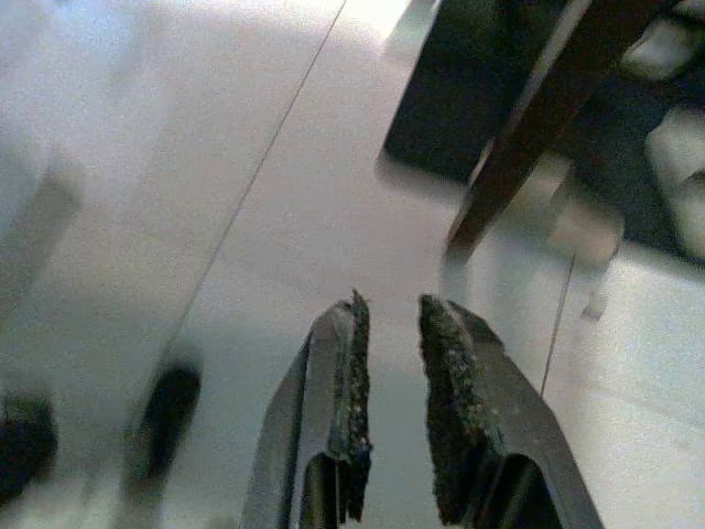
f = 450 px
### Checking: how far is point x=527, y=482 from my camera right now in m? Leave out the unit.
0.065

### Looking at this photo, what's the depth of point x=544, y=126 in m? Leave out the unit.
0.495

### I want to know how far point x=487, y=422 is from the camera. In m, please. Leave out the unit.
0.071

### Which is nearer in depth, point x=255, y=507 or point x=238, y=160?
point x=255, y=507

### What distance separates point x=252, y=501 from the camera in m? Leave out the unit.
0.062

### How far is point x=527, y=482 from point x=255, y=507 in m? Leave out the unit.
0.040

